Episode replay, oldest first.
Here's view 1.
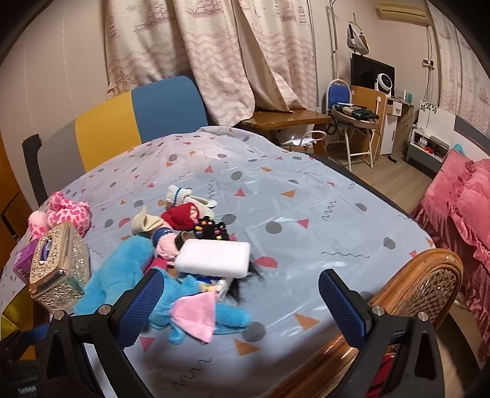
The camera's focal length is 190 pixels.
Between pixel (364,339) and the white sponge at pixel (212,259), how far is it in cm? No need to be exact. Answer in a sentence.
From the white sponge at pixel (212,259) to pixel (364,339) it is 20 cm.
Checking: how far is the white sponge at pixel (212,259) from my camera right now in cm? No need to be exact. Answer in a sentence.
From where the picture was taken, the white sponge at pixel (212,259) is about 24 cm away.
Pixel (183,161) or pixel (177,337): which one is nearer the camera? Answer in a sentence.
Between pixel (177,337) and pixel (183,161), the nearer to the camera turns out to be pixel (177,337).
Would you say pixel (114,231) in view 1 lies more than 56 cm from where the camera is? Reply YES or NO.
NO
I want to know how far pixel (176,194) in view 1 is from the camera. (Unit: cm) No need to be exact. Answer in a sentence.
Looking through the camera, pixel (176,194) in view 1 is about 39 cm away.
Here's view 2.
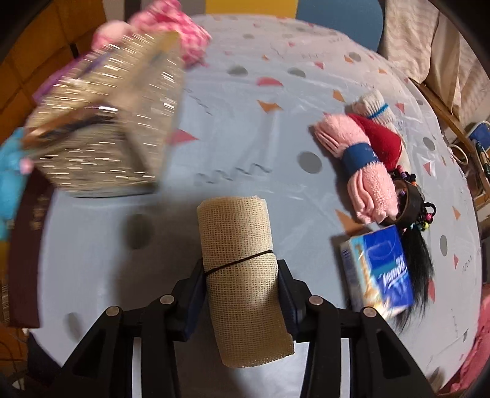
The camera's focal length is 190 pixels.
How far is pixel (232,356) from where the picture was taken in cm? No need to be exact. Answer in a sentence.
From the look of it, pixel (232,356) is 8 cm from the camera.
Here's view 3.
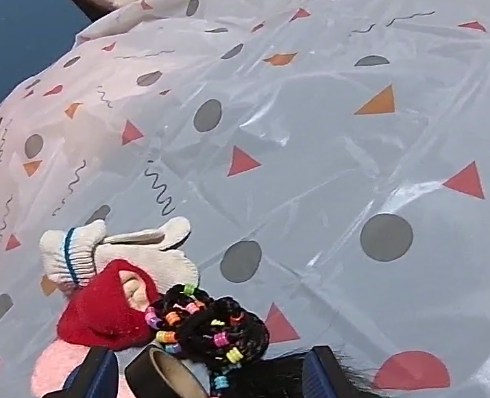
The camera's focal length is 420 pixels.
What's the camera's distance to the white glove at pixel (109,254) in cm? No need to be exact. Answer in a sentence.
From the look of it, the white glove at pixel (109,254) is 28 cm from the camera.
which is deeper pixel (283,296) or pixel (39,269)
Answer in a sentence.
Between pixel (283,296) and pixel (39,269), the object deeper in the scene is pixel (39,269).
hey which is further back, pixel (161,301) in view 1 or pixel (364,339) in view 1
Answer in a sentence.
Depth comparison of pixel (161,301) in view 1 and pixel (364,339) in view 1: the farther is pixel (161,301) in view 1.
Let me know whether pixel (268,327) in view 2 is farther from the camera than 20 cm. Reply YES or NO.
NO
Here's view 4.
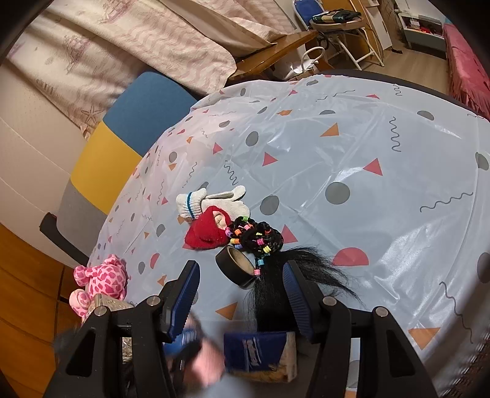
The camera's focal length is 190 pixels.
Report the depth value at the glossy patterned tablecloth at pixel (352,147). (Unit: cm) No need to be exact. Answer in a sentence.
The camera is separated from the glossy patterned tablecloth at pixel (352,147) by 21 cm.
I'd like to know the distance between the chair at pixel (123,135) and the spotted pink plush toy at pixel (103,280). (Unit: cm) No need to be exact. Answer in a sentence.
Taking depth into account, the chair at pixel (123,135) and the spotted pink plush toy at pixel (103,280) are 69 cm apart.
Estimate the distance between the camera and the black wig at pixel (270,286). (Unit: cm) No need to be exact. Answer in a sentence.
Seen from the camera, the black wig at pixel (270,286) lies at a depth of 18 cm.
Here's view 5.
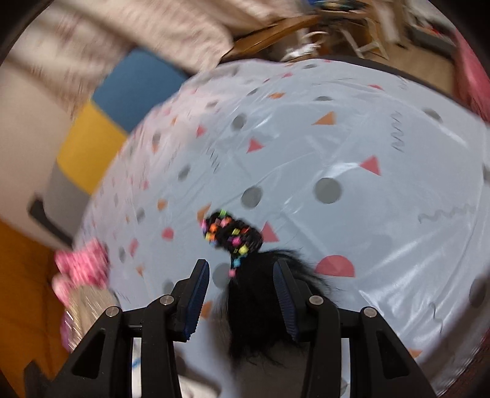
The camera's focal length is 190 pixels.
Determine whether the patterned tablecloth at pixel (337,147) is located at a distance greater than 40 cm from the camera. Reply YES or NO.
NO
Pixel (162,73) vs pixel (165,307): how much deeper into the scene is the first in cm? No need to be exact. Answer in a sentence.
How much farther pixel (162,73) is than pixel (165,307) from the camera: 53 cm.
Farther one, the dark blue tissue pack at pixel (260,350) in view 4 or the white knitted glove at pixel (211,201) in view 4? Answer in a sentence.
Of the dark blue tissue pack at pixel (260,350) in view 4 and the white knitted glove at pixel (211,201) in view 4, the one sitting further away is the white knitted glove.
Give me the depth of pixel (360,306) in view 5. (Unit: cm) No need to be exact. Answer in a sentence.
Measured from the camera, pixel (360,306) in view 5 is 12 cm away.
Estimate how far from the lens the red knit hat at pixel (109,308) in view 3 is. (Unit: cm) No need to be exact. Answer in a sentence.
The camera is separated from the red knit hat at pixel (109,308) in view 3 by 25 cm.
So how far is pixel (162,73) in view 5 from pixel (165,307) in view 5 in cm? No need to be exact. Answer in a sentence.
The real-world distance between pixel (162,73) in view 5 and pixel (165,307) in view 5 is approximately 90 cm.
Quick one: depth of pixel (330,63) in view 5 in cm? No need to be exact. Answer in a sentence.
The camera is separated from pixel (330,63) in view 5 by 27 cm.
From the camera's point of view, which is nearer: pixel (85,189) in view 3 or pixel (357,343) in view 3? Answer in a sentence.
Weighing pixel (85,189) in view 3 against pixel (357,343) in view 3 for camera distance, the nearer is pixel (357,343) in view 3.
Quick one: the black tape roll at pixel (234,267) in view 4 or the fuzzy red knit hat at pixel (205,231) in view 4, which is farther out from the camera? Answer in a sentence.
Ranking the fuzzy red knit hat at pixel (205,231) in view 4 and the black tape roll at pixel (234,267) in view 4 by depth, the farther comes out as the fuzzy red knit hat.
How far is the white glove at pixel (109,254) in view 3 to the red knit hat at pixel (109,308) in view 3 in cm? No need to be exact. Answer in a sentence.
As the crow flies, the white glove at pixel (109,254) in view 3 to the red knit hat at pixel (109,308) in view 3 is 5 cm.
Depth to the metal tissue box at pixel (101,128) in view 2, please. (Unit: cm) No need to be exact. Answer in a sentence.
Measured from the camera, the metal tissue box at pixel (101,128) in view 2 is 8 cm away.
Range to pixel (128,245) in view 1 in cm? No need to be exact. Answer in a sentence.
From the lens, pixel (128,245) in view 1 is about 27 cm away.
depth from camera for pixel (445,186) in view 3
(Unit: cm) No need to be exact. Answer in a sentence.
The depth at pixel (445,186) in view 3 is 23 cm.
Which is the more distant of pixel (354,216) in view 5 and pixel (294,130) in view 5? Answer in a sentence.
Of pixel (354,216) in view 5 and pixel (294,130) in view 5, the camera is farther from pixel (294,130) in view 5.
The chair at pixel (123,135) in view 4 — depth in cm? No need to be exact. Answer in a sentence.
Looking through the camera, the chair at pixel (123,135) in view 4 is about 70 cm away.
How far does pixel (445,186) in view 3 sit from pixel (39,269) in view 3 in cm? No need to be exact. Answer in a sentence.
Measured point to point, pixel (39,269) in view 3 and pixel (445,186) in view 3 are 35 cm apart.
